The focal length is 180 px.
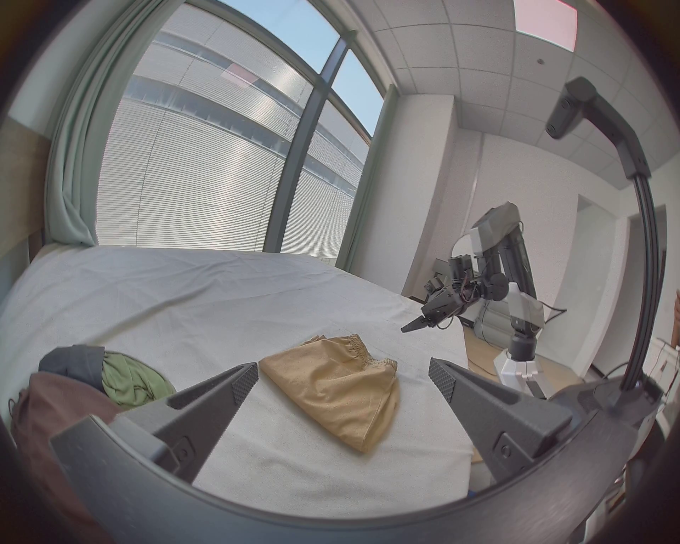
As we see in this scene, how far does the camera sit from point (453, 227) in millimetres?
2386

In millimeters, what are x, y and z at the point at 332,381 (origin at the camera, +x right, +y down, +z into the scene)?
(-15, 208, 316)

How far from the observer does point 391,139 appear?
2012 millimetres

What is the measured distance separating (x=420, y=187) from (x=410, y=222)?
1.463 ft

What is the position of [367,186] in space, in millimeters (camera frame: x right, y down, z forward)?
(339, -1053, 2118)

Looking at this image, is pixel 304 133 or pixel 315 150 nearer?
pixel 304 133

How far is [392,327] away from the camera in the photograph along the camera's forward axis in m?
0.709

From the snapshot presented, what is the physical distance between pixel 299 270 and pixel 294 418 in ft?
3.100

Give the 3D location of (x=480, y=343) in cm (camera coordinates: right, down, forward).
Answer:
(180.6, 90.9, 189.9)

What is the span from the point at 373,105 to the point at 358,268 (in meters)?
2.218

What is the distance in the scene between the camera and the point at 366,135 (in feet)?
6.682

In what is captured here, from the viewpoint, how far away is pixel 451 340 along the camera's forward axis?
730 millimetres

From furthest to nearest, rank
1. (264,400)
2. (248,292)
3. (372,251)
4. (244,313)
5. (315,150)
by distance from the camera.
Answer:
(372,251)
(315,150)
(248,292)
(244,313)
(264,400)

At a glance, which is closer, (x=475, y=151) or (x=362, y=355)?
(x=362, y=355)

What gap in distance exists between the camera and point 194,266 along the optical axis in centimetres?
69.7

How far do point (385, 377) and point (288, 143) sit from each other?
1746 mm

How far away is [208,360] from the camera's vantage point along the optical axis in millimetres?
301

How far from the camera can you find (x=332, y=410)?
26.2cm

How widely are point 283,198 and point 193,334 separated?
4.411 ft

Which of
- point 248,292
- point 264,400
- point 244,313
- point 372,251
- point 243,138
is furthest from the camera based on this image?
point 372,251

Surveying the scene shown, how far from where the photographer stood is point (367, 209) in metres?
2.232

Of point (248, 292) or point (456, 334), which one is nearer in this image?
point (248, 292)

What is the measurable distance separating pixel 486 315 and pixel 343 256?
6.594 ft
